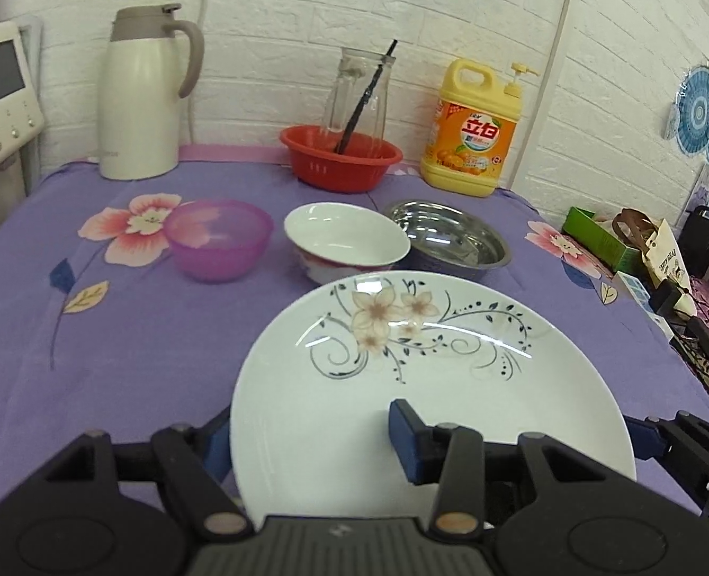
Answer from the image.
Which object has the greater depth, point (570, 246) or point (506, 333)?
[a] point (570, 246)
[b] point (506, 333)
[a]
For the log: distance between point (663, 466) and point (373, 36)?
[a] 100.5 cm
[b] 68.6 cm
[b]
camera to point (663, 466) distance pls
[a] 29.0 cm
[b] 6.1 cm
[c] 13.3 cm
[c]
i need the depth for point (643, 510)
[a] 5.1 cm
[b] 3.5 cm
[a]
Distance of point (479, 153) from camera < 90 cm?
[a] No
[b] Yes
[b]
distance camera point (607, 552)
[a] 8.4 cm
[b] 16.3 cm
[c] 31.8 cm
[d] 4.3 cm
[d]
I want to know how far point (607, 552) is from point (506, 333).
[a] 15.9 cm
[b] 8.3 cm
[a]
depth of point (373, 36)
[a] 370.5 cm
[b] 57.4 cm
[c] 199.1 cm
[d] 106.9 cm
[b]
